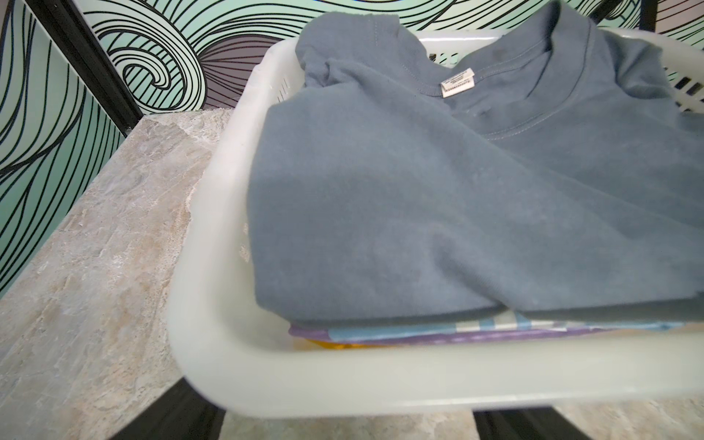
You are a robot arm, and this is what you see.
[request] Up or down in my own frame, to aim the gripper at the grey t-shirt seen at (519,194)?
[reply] up
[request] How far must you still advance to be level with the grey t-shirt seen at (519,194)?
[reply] about 0.037 m
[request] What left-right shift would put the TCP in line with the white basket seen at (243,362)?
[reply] 0.027 m to the left
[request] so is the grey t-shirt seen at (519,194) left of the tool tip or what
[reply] no
